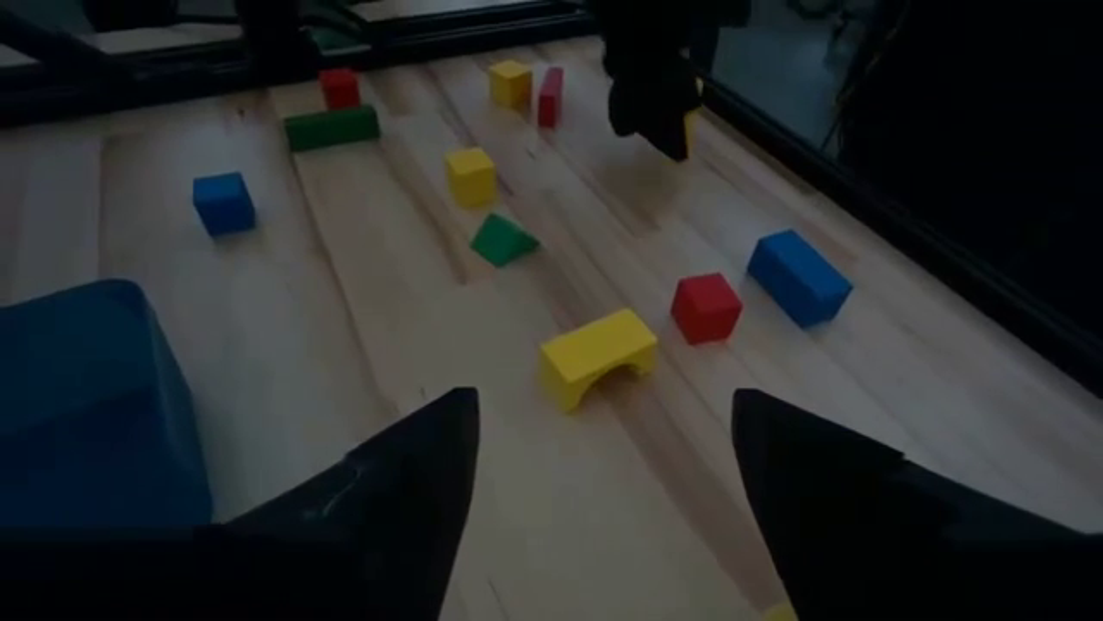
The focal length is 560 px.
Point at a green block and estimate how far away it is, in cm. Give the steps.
Location: (504, 242)
Edges: (481, 228), (519, 255)
Size in the image = sqrt((519 - 481)^2 + (255 - 228)^2) = 47 px
True size ≈ 3.4 cm
Depth = focal length * true size / size in the image = 560 * 3.4 / 47 = 40.5 cm
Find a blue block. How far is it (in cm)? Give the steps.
Location: (805, 285)
Edges: (760, 240), (835, 315)
Size in the image = sqrt((835 - 760)^2 + (315 - 240)^2) = 106 px
True size ≈ 6.8 cm
Depth = focal length * true size / size in the image = 560 * 6.8 / 106 = 35.9 cm
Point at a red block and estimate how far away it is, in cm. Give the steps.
Location: (707, 309)
Edges: (673, 314), (740, 301)
Size in the image = sqrt((740 - 673)^2 + (314 - 301)^2) = 68 px
True size ≈ 4.2 cm
Depth = focal length * true size / size in the image = 560 * 4.2 / 68 = 34.6 cm
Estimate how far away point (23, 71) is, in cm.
48.5
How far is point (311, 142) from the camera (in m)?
0.466
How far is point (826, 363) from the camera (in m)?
0.348
